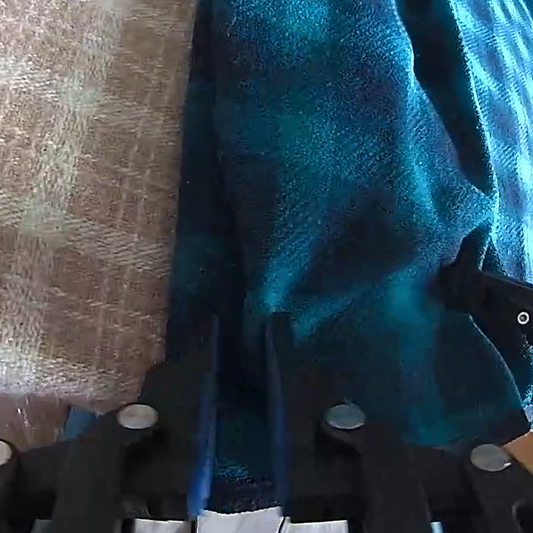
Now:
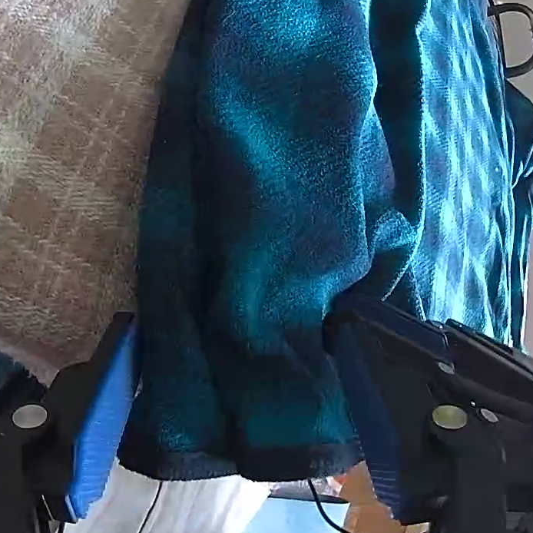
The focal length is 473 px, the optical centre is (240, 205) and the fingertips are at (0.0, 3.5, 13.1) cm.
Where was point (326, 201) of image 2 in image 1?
[378, 195]
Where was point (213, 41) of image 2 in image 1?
[223, 57]
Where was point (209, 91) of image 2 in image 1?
[228, 110]
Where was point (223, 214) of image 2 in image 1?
[261, 239]
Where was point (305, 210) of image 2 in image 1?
[358, 210]
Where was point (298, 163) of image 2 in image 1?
[342, 161]
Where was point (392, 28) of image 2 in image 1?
out of view
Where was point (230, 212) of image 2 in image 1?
[269, 234]
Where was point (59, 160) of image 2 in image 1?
[95, 220]
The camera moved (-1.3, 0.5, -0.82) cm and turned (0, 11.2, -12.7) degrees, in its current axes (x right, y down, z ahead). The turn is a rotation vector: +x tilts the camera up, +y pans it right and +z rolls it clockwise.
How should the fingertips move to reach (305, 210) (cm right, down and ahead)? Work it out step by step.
Same point in image 1: (358, 210)
Lens distortion: small
Without the rotation = (358, 210) rotated by (0, -11.2, 12.7) degrees = (260, 225)
Parallax in x = 260 - 305 = -45 px
Pixels from centre = 260 - 240 = 20 px
Depth = (focal length · move right - pixels from centre · move ahead) / parallax = (473 · (-1.3) - 20 · (-0.82)) / (-45) = (-614.9 - (-16.4)) / (-45) = -598.5 / (-45) = 13.3 cm
Right of the camera = (x - centre x) · depth / focal length = (305 - 240) · 13.3 / 473 = 1.8 cm
Down from the camera = (y - centre y) · depth / focal length = (210 - 205) · 13.3 / 473 = 0.1 cm
Offset = (right, down, depth) - fingertips = (1.8, 0.1, 13.3) - (0.0, 3.5, 13.1) = (1.8, -3.4, 0.2) cm
Between the fingers? no
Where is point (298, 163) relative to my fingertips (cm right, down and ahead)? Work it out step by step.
Same point in image 1: (342, 161)
Lens distortion: small
Without the rotation = (342, 161) rotated by (0, -11.2, 12.7) degrees = (256, 175)
Parallax in x = 256 - 298 = -42 px
Pixels from centre = 256 - 240 = 16 px
Depth = (focal length · move right - pixels from centre · move ahead) / parallax = (473 · (-1.3) - 16 · (-0.82)) / (-42) = (-614.9 - (-13.12)) / (-42) = -601.78 / (-42) = 14.3 cm
Right of the camera = (x - centre x) · depth / focal length = (298 - 240) · 14.3 / 473 = 1.8 cm
Down from the camera = (y - centre y) · depth / focal length = (163 - 205) · 14.3 / 473 = -1.3 cm
Offset = (right, down, depth) - fingertips = (1.8, -1.3, 14.3) - (0.0, 3.5, 13.1) = (1.8, -4.8, 1.2) cm
Between the fingers? no
